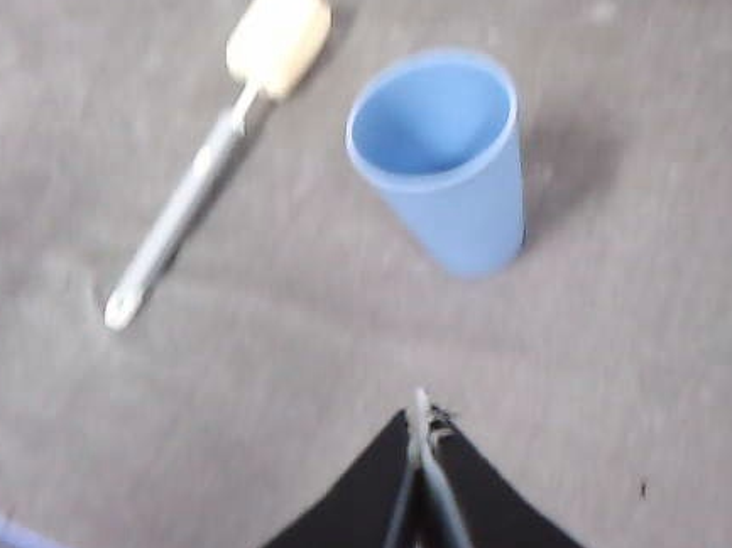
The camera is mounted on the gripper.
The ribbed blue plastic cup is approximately 7.5 cm in width.
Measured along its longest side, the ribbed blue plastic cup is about 11.0 cm.
